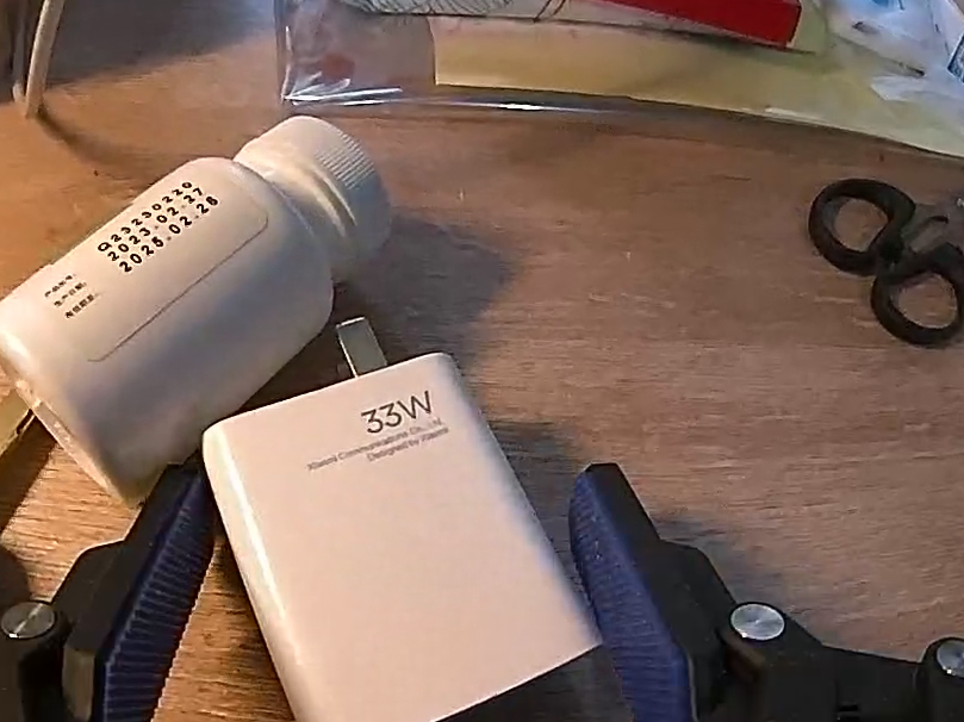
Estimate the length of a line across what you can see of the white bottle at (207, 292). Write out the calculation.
Real span ≈ 3.9 cm
Opposite edges: (128, 206), (280, 370)
Span in the image = √((280 − 128)² + (370 − 206)²) = 224 px
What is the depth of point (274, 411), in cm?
11.4
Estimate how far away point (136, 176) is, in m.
0.184
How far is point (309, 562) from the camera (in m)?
0.099
